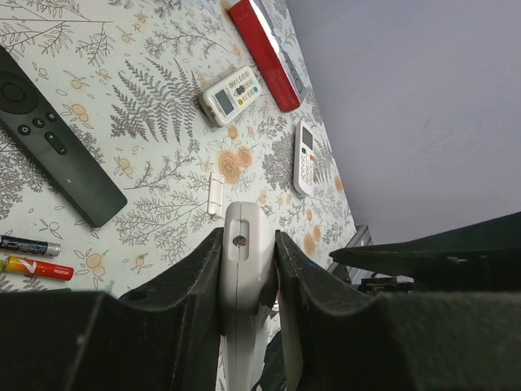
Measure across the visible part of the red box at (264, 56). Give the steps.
Real size ≈ 4.6 cm
Opposite edges: (255, 61), (280, 48)
Size in the image = sqrt((280 - 255)^2 + (61 - 48)^2) = 28 px
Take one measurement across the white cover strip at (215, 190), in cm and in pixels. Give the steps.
Real size ≈ 5.4 cm
Opposite edges: (215, 214), (216, 172)
Size in the image = sqrt((216 - 215)^2 + (214 - 172)^2) = 42 px
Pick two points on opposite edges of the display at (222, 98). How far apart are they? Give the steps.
Real size ≈ 2.7 cm
Opposite edges: (219, 92), (230, 111)
Size in the image = sqrt((230 - 219)^2 + (111 - 92)^2) = 22 px
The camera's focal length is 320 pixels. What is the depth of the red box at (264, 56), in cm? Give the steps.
Depth = focal length * real size / size in the image = 320 * 4.6 / 28 = 52.6 cm
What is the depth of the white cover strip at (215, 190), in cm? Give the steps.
Depth = focal length * real size / size in the image = 320 * 5.4 / 42 = 41.1 cm
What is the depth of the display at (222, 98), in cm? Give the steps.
Depth = focal length * real size / size in the image = 320 * 2.7 / 22 = 39.3 cm
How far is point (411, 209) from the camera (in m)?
0.720
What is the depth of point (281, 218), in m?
0.501
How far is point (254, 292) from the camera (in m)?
0.109
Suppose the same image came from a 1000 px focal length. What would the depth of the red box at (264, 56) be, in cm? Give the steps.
Depth = focal length * real size / size in the image = 1000 * 4.6 / 28 = 164.3 cm
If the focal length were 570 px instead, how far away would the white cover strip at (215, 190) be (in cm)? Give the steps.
Depth = focal length * real size / size in the image = 570 * 5.4 / 42 = 73.3 cm
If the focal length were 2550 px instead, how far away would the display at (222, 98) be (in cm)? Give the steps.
Depth = focal length * real size / size in the image = 2550 * 2.7 / 22 = 313.0 cm
